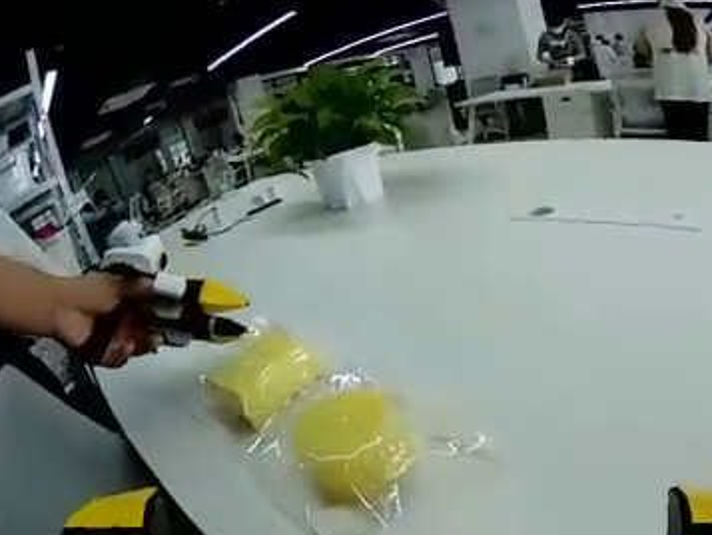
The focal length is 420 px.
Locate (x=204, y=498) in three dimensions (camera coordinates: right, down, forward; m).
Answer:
(-0.130, 0.180, 0.289)

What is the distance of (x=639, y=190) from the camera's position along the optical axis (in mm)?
576

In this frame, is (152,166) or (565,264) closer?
(565,264)

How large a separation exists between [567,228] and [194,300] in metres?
0.477

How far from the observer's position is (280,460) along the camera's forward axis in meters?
0.306

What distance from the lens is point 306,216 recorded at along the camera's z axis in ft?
3.284

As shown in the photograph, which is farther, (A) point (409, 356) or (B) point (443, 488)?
(A) point (409, 356)

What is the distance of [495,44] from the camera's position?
4.965 meters

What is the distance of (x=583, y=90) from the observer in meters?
2.551

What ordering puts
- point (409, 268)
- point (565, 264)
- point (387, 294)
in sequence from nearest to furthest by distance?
1. point (565, 264)
2. point (387, 294)
3. point (409, 268)

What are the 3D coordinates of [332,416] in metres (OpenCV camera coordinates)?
(-0.018, 0.102, 0.279)

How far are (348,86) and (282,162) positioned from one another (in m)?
0.231

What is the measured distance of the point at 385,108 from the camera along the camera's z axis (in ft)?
2.770

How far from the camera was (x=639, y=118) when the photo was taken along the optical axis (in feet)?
8.236

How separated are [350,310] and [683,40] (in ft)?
8.451

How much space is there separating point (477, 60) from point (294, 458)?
6.031 m

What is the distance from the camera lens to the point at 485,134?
12.854ft

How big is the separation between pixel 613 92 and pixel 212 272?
313.8 centimetres

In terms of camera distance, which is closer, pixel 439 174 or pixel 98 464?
pixel 98 464

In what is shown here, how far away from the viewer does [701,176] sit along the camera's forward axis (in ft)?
1.848

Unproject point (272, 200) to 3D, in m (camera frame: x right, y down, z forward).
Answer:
(-0.272, -0.217, 1.329)

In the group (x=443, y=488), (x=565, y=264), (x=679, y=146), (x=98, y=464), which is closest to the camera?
(x=443, y=488)

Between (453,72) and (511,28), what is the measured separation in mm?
1151
